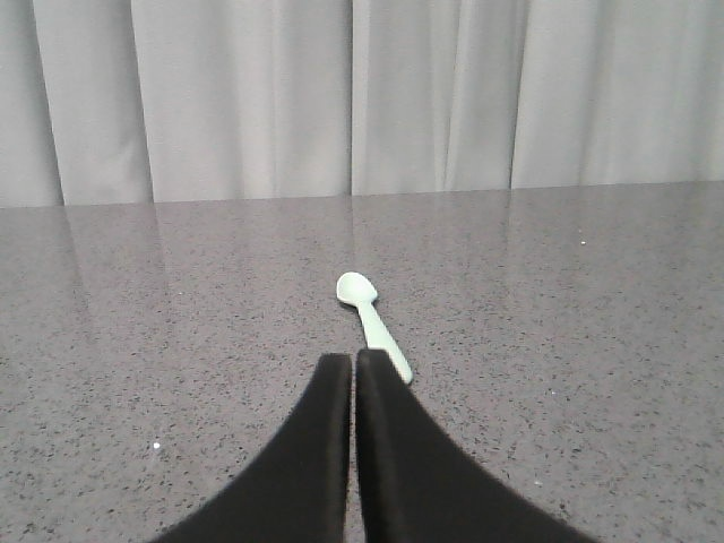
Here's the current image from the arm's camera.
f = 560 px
**Question:** Is it the case that the point at x=539, y=399 is closer to the camera than the point at x=252, y=270?
A) No B) Yes
**Answer:** B) Yes

**Question:** I'd like to know which is nearer the camera: the point at x=567, y=183 or the point at x=82, y=514.
A) the point at x=82, y=514 B) the point at x=567, y=183
**Answer:** A) the point at x=82, y=514

**Question:** depth of the pale curtain at x=339, y=102
A) 78 inches B) 48 inches C) 18 inches D) 29 inches
**Answer:** D) 29 inches

